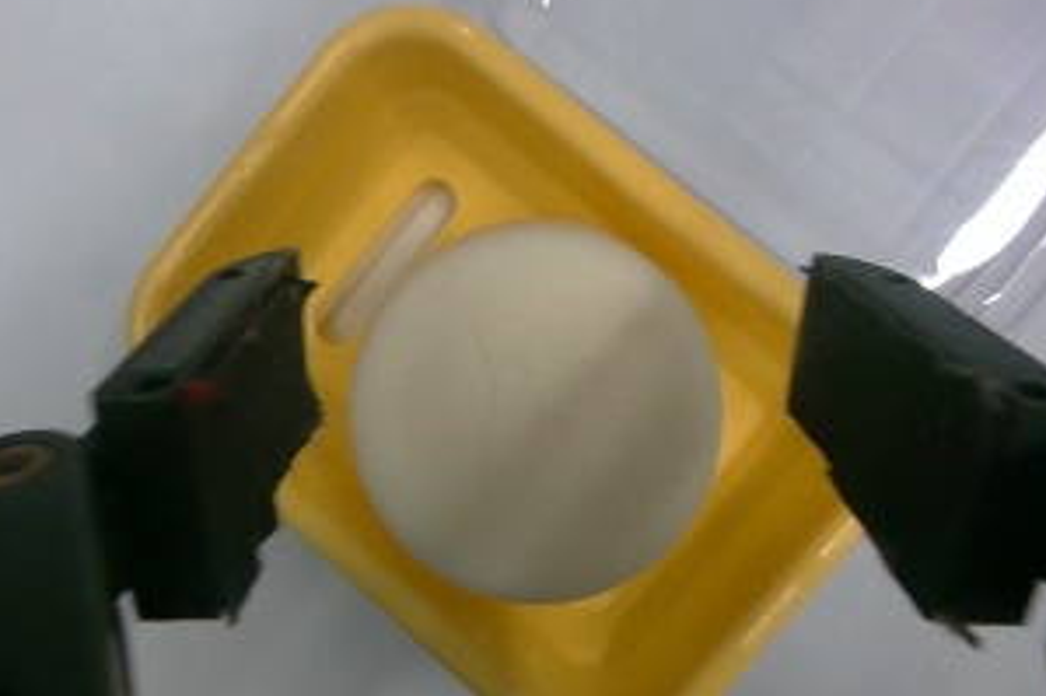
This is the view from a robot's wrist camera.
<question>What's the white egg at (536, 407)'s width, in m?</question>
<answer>Approx. 0.063 meters.</answer>
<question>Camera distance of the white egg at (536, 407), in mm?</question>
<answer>Approx. 125 millimeters.</answer>
